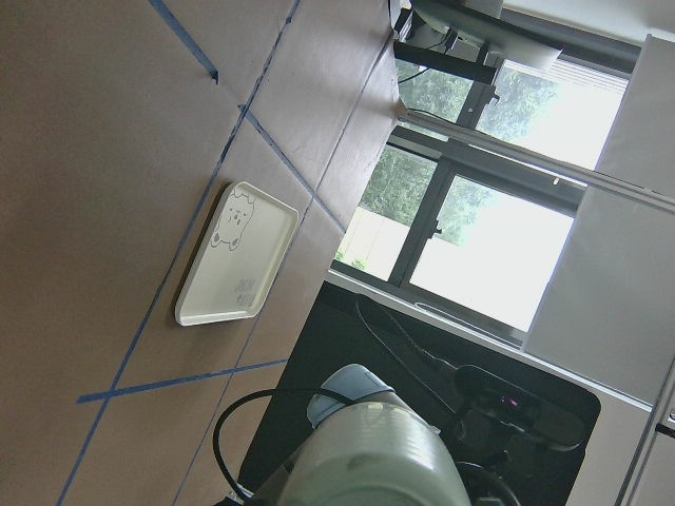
The 3D distance between the surface at [40, 193] and the surface at [371, 381] comes to 33.9 centimetres.
Checking the surface at [371, 381] against the surface at [349, 174], the farther from the camera turns out to be the surface at [349, 174].
The surface at [247, 123] appears at a camera distance of 65.7 centimetres.
Measured from the camera, the surface at [400, 447] is 25.0 centimetres away.
The distance from the camera to the surface at [336, 235] is 133.6 centimetres.
The surface at [247, 169] has a depth from the camera of 70.8 centimetres.
Seen from the camera, the surface at [40, 193] lies at a depth of 39.6 centimetres.
